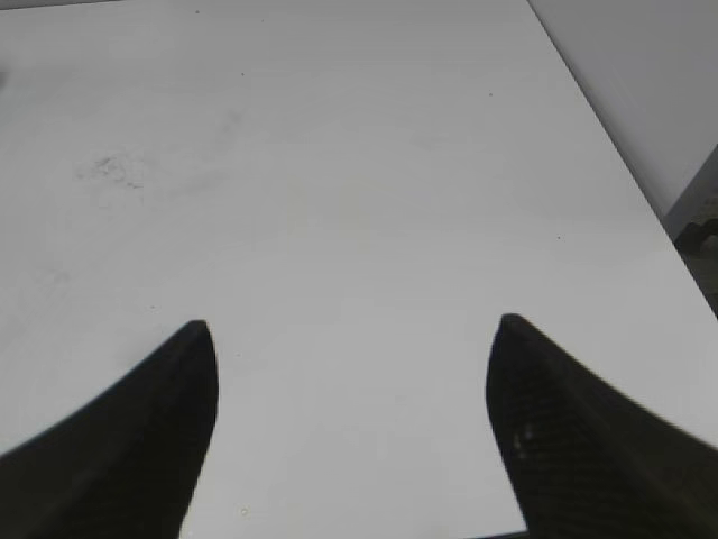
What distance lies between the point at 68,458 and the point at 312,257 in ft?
1.111

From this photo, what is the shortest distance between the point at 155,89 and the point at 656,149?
0.456 metres

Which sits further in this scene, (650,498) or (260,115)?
(260,115)

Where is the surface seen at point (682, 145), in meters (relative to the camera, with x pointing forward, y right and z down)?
(0.455, 0.263, -0.085)

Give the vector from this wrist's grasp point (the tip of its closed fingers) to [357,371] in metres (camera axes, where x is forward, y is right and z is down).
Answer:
(0.233, -0.001, 0.053)

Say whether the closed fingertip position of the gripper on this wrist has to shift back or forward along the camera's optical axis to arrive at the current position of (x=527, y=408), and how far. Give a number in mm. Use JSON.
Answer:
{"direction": "back", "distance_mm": 20}

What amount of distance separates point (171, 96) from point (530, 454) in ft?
1.625

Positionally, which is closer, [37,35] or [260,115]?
[260,115]

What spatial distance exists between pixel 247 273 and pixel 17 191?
8.13 inches

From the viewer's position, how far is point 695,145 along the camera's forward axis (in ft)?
1.456

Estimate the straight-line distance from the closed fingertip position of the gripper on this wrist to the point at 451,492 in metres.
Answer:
0.227

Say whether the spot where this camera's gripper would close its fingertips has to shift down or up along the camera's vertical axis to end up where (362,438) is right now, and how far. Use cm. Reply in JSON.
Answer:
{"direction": "down", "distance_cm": 8.8}

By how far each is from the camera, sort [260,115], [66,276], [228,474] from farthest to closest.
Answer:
[260,115], [66,276], [228,474]

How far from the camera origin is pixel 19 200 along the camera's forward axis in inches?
17.19

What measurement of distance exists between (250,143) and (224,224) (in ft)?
0.297

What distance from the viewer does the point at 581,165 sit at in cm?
46.6

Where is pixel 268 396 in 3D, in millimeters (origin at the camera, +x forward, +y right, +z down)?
(344, -58, 92)

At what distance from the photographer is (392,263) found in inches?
15.93

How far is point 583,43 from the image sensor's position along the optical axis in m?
0.548

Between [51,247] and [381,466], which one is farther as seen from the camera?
[51,247]

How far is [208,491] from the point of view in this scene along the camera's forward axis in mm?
311

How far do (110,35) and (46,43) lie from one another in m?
0.062

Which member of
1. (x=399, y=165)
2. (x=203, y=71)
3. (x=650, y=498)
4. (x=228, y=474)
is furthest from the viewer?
(x=203, y=71)

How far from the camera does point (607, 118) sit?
531 mm

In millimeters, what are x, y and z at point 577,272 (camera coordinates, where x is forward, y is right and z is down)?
(402, 157, 17)

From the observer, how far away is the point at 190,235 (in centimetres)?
41.8

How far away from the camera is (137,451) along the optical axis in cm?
7.7
